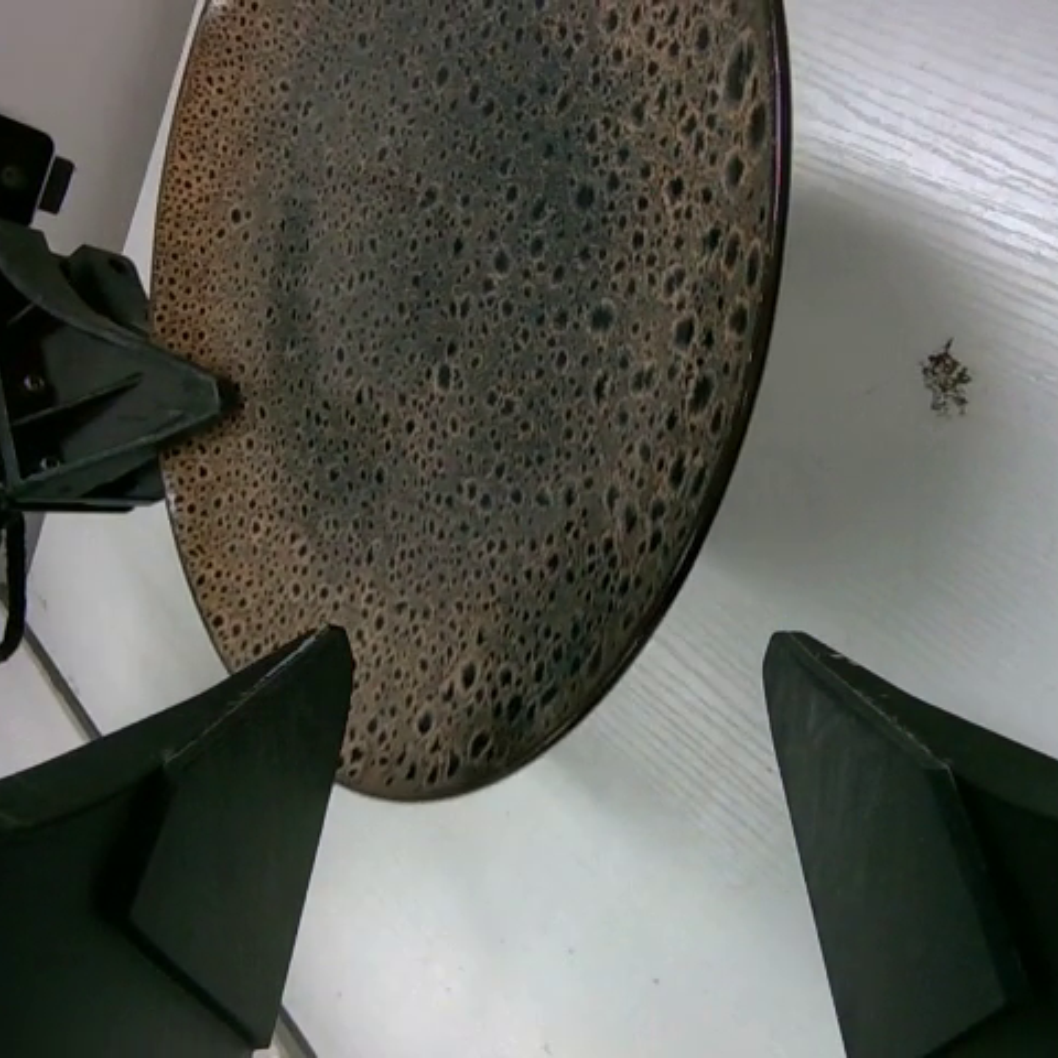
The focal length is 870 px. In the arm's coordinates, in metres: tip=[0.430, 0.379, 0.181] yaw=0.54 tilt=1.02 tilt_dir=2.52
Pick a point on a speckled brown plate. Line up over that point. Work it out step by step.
Speckled brown plate: pixel (470, 232)
Where the gripper would land: (598, 640)
Gap right in the picture ~ -0.048 m
Gap up in the picture ~ 0.094 m
Picture right, in the arm's axes = (cos(yaw), sin(yaw)) = (cos(0.54), sin(0.54)) = (0.858, 0.514)
Picture up, in the arm's axes = (-sin(yaw), cos(yaw)) = (-0.514, 0.858)
Move = gap right * picture right + gap up * picture up = -0.048 * (0.858, 0.514) + 0.094 * (-0.514, 0.858) = (-0.089, 0.056) m
Target = tip + move = (0.430, 0.379) + (-0.089, 0.056) = (0.341, 0.435) m
Length of the move = sqrt((-0.089)**2 + 0.056**2) = 0.105 m
Lined up already (within 0.02 m)? 0.105 >= 0.02, so no
